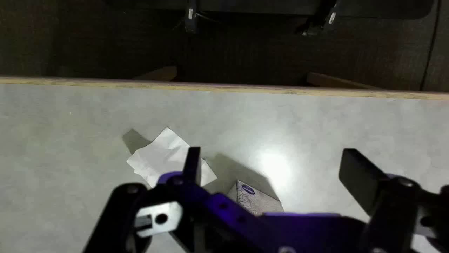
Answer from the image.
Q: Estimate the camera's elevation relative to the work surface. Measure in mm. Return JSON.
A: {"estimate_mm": 482}
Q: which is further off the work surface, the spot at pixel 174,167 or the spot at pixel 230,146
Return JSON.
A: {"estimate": "spot at pixel 174,167"}
